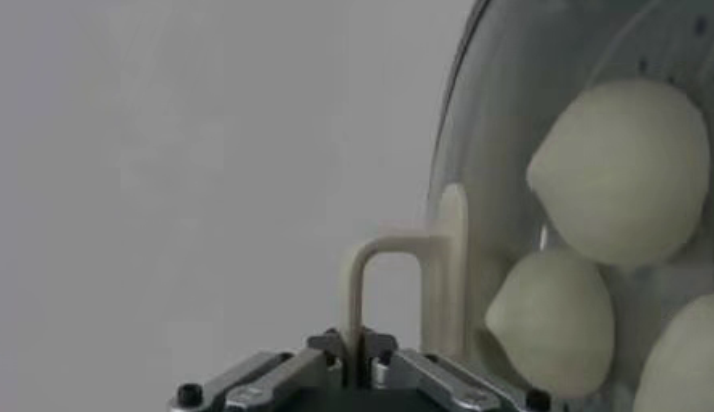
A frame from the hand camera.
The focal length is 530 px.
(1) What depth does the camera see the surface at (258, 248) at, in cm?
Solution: 52.5
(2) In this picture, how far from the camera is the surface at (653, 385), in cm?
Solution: 14.9
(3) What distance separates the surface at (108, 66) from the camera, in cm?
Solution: 50.2
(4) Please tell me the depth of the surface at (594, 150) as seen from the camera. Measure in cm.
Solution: 20.3
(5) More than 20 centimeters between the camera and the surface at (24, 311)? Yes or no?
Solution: yes
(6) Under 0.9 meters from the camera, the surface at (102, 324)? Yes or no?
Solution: yes
